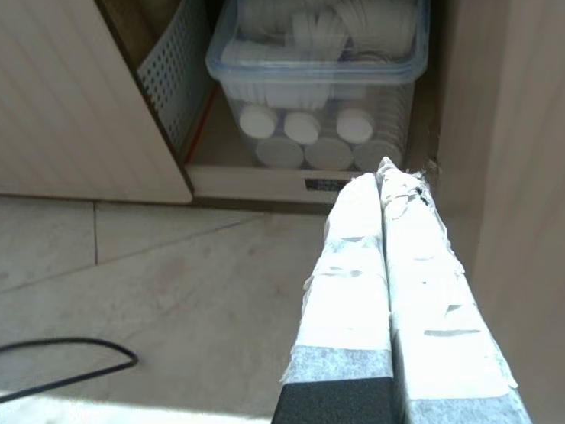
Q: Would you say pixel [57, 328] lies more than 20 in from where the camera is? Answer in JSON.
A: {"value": true}
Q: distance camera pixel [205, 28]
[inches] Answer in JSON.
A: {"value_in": 37.3}
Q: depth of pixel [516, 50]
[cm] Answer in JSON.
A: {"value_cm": 32.6}
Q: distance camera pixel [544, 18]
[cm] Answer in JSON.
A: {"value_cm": 27.1}
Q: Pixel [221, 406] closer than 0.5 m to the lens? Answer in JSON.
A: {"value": false}
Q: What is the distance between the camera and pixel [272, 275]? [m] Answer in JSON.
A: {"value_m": 0.841}
